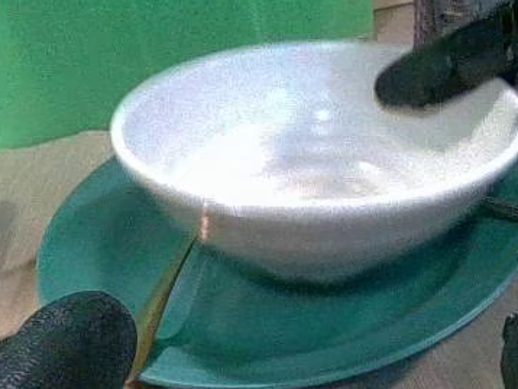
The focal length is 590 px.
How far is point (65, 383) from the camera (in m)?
0.074
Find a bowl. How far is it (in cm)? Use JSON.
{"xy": [266, 148], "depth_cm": 30.1}
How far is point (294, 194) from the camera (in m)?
0.287
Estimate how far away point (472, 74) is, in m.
0.222
